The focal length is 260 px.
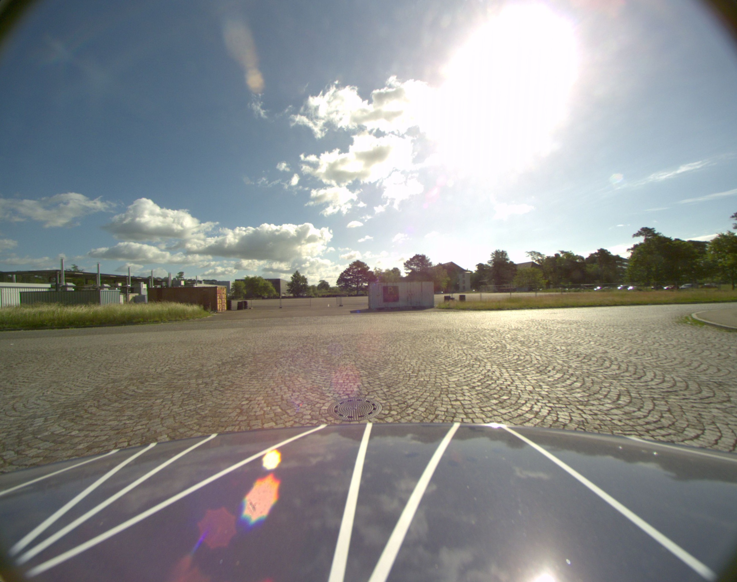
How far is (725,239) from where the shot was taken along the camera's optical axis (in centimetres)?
4383

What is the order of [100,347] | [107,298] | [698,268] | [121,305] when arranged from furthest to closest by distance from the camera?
[698,268], [107,298], [121,305], [100,347]

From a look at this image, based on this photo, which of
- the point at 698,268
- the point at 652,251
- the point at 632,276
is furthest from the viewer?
the point at 632,276

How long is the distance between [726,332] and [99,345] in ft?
75.0

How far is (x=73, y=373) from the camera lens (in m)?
5.96

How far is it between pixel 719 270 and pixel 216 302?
77.2 meters

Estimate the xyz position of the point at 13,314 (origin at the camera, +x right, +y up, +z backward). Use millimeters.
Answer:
(-24293, -1420, -17631)

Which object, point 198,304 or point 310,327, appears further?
point 198,304

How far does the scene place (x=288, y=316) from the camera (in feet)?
65.8

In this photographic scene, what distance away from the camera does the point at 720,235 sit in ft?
145

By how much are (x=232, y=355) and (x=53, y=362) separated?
4.87m

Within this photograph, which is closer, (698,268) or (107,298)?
(107,298)

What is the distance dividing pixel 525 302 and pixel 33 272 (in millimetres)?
76551

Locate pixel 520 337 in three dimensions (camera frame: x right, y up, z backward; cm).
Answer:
(528, -153, -908)

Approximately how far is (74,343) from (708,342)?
869 inches

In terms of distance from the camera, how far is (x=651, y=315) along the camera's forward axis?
15.5 metres

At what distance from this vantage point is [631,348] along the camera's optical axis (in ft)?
23.0

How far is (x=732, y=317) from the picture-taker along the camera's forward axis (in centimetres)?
1318

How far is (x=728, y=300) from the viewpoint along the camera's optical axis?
82.1 ft

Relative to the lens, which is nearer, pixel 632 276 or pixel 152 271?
pixel 632 276

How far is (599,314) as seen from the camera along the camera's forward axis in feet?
53.2

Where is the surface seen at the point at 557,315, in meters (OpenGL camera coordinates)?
(11.90, -1.37, -16.42)

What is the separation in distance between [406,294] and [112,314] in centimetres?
2222
